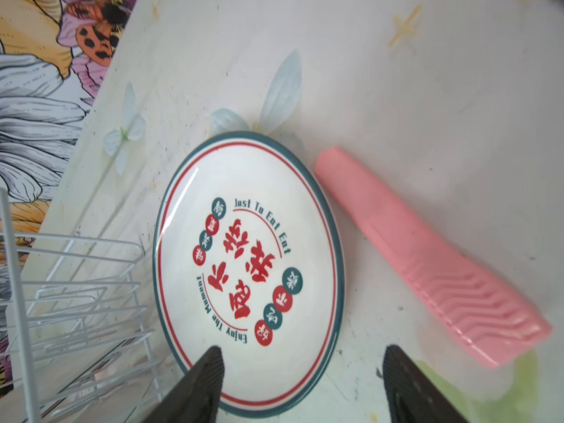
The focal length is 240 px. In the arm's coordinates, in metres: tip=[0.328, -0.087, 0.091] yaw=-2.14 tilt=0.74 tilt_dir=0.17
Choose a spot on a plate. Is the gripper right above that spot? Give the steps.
Plate: at (250, 272)
Going straight down, the gripper lands at: (341, 325)
Offset right in the image ≈ -0.085 m
Offset up in the image ≈ 0.019 m
Image right, in the arm's axes = (cos(yaw), sin(yaw)) = (cos(-2.14), sin(-2.14)) = (-0.539, -0.842)
Image up, in the arm's axes = (-sin(yaw), cos(yaw)) = (0.842, -0.539)
Move = offset right × image right + offset up × image up = -0.085 × (-0.539, -0.842) + 0.019 × (0.842, -0.539) = (0.062, 0.061) m
Target = tip + move = (0.328, -0.087) + (0.062, 0.061) = (0.390, -0.026) m
Distance to move = √(0.062² + 0.061²) = 0.087 m
Lined up (within 0.02 m)? 0.087 ≥ 0.02, so no
